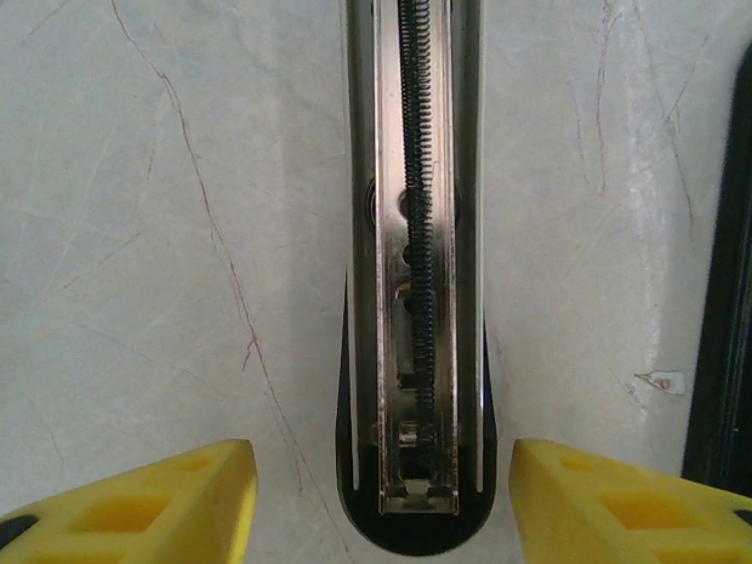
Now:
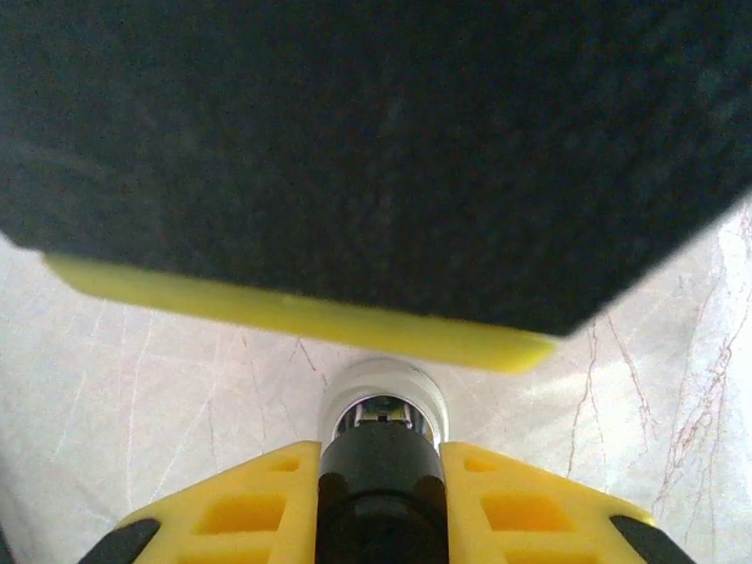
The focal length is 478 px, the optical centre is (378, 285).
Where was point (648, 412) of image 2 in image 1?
out of view
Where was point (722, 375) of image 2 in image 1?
out of view
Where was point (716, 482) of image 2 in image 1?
out of view
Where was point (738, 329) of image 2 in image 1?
out of view
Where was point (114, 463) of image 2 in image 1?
out of view
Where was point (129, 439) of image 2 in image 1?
out of view
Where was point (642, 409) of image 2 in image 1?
out of view
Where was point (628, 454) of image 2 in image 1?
out of view
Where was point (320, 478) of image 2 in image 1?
on the gripper
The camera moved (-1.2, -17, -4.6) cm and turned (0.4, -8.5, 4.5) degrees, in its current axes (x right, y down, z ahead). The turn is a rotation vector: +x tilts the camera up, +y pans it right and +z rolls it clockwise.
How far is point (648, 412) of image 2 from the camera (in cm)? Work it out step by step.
Same point in image 1: out of view, so can't triangulate
Depth ≈ 12.9 cm
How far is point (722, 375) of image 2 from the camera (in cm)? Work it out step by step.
Same point in image 1: out of view, so can't triangulate
Depth ≈ 12.5 cm
